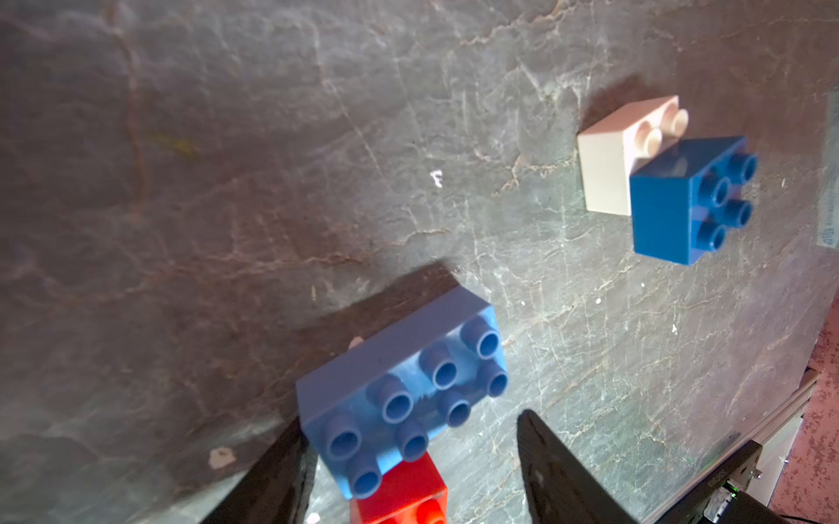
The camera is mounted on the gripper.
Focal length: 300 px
The approach depth from the fingertips to the long blue brick @ [686, 190] is about 3 cm.
Relative to the jaws, the side-to-side position of the long blue brick @ [686, 190] is 9 cm to the right.
In the camera picture, the vertical way to aim at the long blue brick @ [686, 190] is up.
